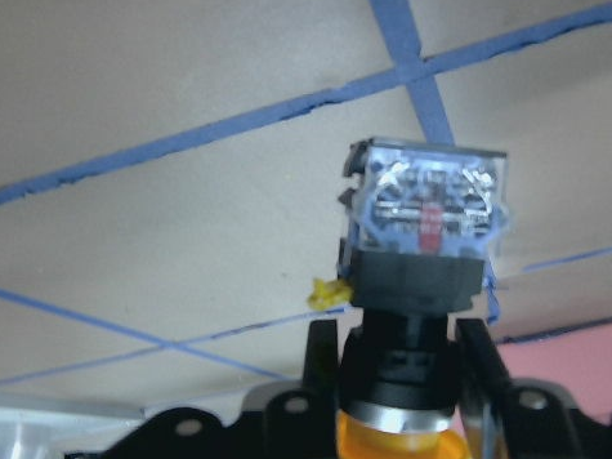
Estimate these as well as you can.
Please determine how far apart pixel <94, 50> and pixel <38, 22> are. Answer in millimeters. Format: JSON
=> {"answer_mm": 16}
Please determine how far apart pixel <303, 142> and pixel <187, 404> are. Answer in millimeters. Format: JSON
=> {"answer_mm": 513}
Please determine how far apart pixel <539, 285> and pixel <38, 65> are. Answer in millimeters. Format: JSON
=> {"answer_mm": 365}
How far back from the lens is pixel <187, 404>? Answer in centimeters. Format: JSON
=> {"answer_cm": 66.8}
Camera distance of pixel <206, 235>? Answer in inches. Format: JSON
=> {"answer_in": 11.2}
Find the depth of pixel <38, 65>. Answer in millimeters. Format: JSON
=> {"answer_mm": 171}
